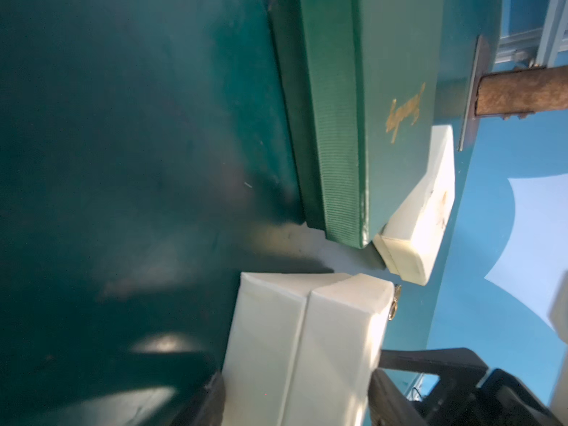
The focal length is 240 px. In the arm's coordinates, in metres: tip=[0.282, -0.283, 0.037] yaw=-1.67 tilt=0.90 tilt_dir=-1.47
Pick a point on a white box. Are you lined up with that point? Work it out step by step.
White box: at (289, 358)
Where the gripper would land, going straight down: (297, 370)
Offset right in the picture ≈ -0.010 m
Offset up in the picture ≈ 0.015 m
Picture right, in the arm's axes = (cos(yaw), sin(yaw)) = (cos(-1.67), sin(-1.67)) = (-0.099, -0.995)
Picture up, in the arm's axes = (-sin(yaw), cos(yaw)) = (0.995, -0.099)
Move = offset right * picture right + offset up * picture up = -0.010 * (-0.099, -0.995) + 0.015 * (0.995, -0.099) = (0.016, 0.008) m
Goal = tip + move = (0.282, -0.283) + (0.016, 0.008) = (0.298, -0.275) m
Length of the move = sqrt(0.016^2 + 0.008^2) = 0.018 m
Lined up (within 0.02 m)? 0.018 < 0.02, so yes
